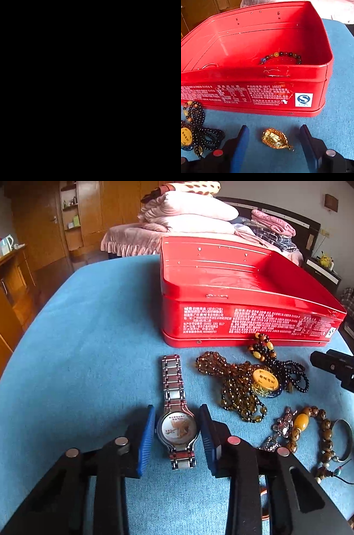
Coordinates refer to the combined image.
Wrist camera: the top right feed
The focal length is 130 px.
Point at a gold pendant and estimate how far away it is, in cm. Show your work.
Pixel: (276, 138)
Edge pixels: (262, 133), (291, 146)
Apparent span = sqrt((291 - 262)^2 + (146 - 133)^2) = 32 px
True span ≈ 3.0 cm
Distance = focal length * true span / apparent span = 130 * 3.0 / 32 = 12.2 cm
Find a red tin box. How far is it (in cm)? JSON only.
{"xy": [240, 93], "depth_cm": 11.6}
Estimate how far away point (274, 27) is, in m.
0.268
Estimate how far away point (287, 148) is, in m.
0.114
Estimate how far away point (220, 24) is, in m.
0.270
